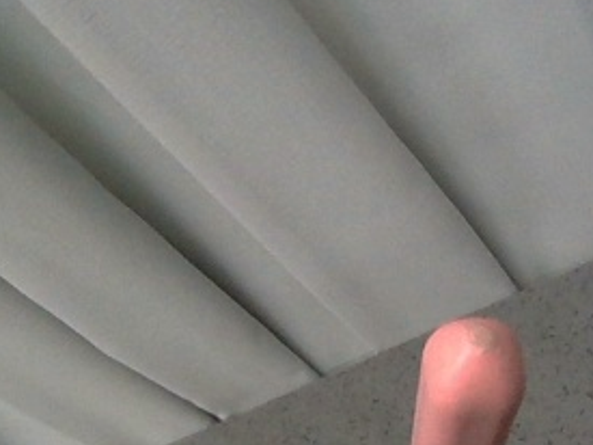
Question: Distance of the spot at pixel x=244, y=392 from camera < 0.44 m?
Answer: no

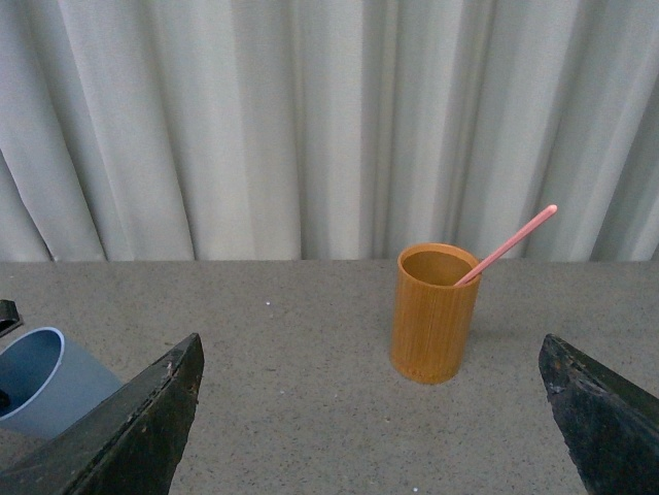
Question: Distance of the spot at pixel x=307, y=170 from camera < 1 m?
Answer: yes

